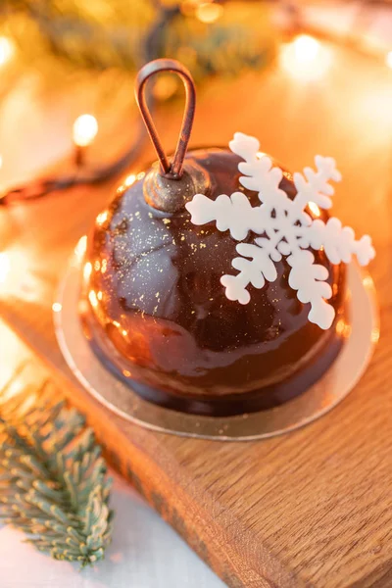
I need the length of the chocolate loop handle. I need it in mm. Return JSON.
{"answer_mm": 29}
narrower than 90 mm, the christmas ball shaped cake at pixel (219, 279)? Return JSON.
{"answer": true}
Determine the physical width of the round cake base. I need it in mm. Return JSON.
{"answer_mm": 84}
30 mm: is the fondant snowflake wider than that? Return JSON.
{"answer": true}
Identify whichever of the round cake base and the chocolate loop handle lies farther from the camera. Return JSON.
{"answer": "round cake base"}
